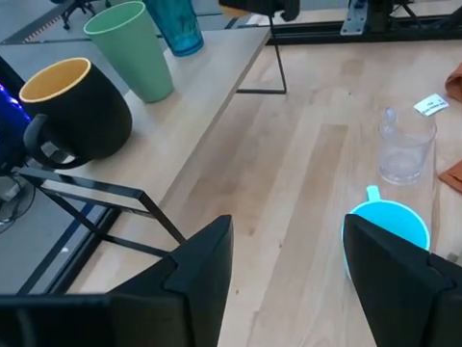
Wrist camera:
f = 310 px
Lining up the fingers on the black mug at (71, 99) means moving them 9 inches left and 1 inch up.
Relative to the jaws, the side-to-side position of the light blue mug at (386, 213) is 5 inches right.
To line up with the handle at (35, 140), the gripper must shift left.
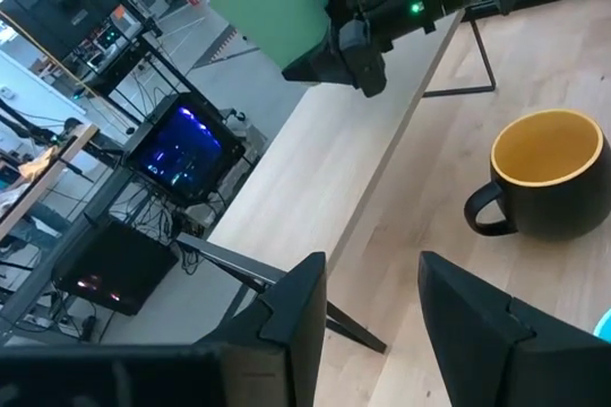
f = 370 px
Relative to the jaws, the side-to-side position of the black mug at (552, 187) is 6 inches right.
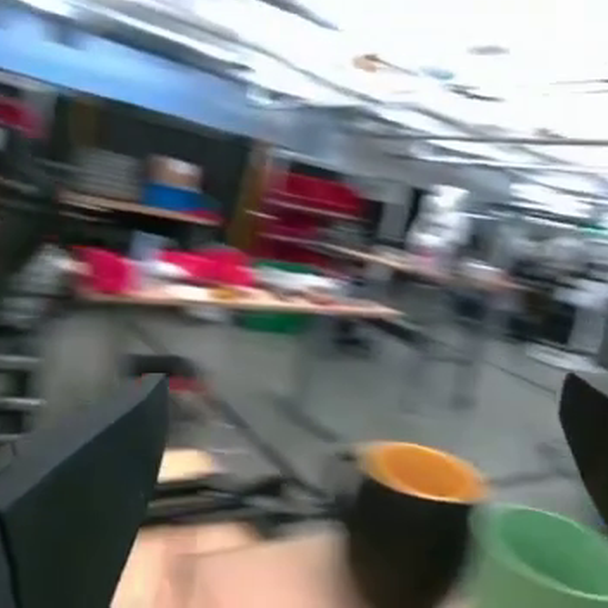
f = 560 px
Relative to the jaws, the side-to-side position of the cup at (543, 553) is 5 inches right.
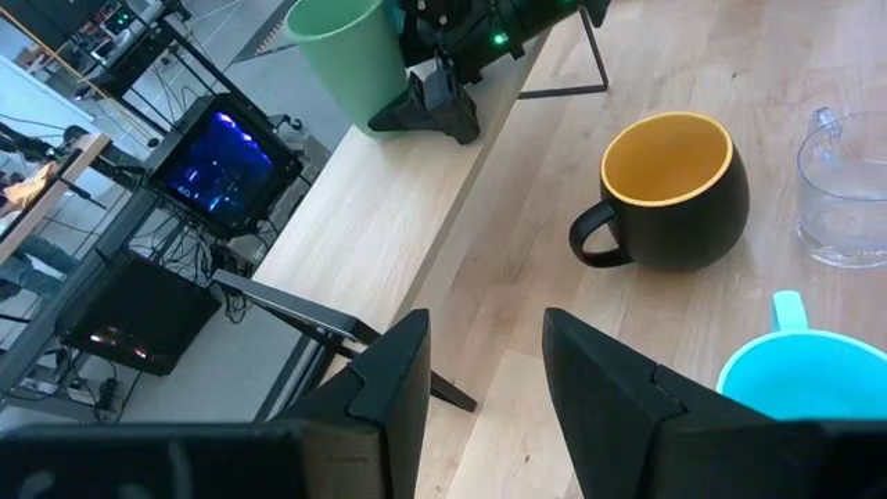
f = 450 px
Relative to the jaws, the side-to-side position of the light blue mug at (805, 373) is 8 inches right.
